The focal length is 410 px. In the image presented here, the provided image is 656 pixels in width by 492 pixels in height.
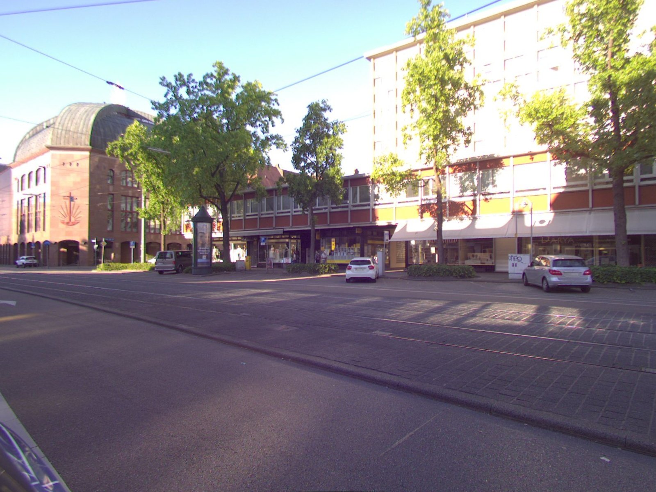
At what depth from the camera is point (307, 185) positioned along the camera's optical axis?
29.6m

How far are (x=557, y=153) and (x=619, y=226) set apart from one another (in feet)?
16.1

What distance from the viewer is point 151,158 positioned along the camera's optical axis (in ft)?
132

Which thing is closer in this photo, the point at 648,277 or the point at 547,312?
the point at 547,312

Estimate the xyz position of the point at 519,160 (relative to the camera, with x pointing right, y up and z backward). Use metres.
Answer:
(12.56, 5.48, -26.38)

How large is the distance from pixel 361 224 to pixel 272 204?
15622mm

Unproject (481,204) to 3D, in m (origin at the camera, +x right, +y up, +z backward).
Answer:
(10.70, 2.78, -27.99)

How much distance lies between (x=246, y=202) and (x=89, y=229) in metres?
29.2

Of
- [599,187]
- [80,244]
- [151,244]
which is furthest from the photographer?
[151,244]

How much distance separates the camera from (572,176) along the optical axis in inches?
1162

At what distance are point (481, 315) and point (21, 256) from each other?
78681mm

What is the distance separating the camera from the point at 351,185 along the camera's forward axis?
3503 centimetres

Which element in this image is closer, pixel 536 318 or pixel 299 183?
pixel 536 318

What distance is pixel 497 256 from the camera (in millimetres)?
29235

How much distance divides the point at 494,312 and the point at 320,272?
21135mm

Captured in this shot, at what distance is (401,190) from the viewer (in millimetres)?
26423

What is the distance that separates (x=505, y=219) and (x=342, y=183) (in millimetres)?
12095

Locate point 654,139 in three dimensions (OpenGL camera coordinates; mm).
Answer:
(13522, 4302, -16476)

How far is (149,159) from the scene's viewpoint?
4027 centimetres

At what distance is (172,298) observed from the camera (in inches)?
528

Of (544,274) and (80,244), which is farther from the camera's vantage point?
(80,244)

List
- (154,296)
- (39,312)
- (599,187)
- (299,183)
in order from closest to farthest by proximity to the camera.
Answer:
1. (39,312)
2. (154,296)
3. (599,187)
4. (299,183)

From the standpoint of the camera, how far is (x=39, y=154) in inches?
2383
